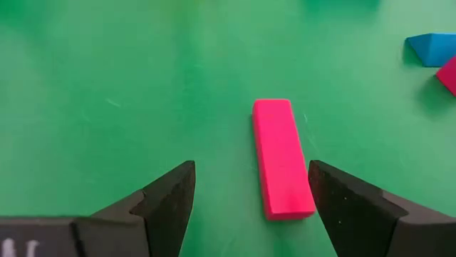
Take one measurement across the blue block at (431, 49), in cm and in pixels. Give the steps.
Real span ~ 2.9 cm
Edge pixels: (431, 33), (431, 66)
Span in pixels = 66 - 33 = 33 px
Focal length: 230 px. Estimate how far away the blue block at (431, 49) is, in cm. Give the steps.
Depth = focal length * real span / span in pixels = 230 * 2.9 / 33 = 20.2 cm
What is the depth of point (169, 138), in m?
0.154
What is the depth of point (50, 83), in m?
0.173
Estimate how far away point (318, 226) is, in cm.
12.9
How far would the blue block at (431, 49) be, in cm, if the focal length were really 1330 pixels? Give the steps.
Depth = focal length * real span / span in pixels = 1330 * 2.9 / 33 = 116.9 cm
